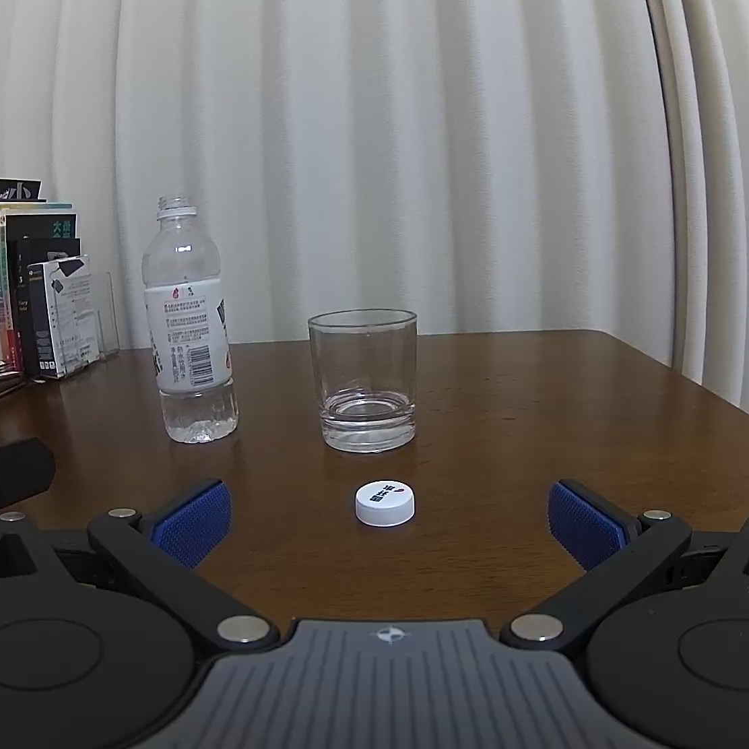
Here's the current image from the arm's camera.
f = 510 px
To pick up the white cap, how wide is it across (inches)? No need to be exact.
roughly 1 inch
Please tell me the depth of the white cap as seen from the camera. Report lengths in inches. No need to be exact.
roughly 9 inches
